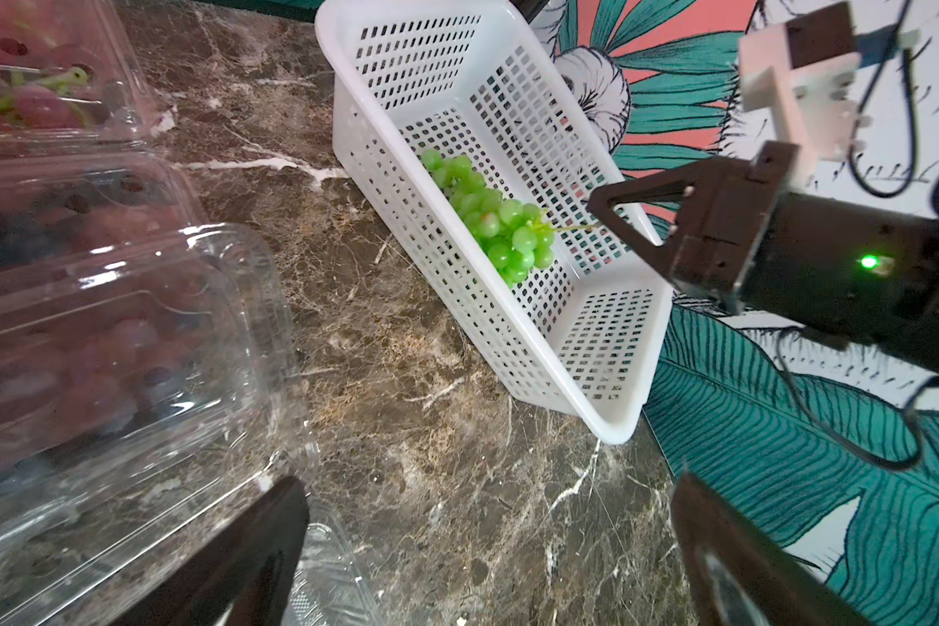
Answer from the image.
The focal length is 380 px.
the container at (55, 91) depth along approach from fingertips: 7 inches.
the white basket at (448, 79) depth along approach from fingertips: 15 inches.
finger alignment to the white basket: Left: 2 inches, up: 3 inches.
end effector line-up move for the container at (55, 91): Left: 10 inches, up: 3 inches.
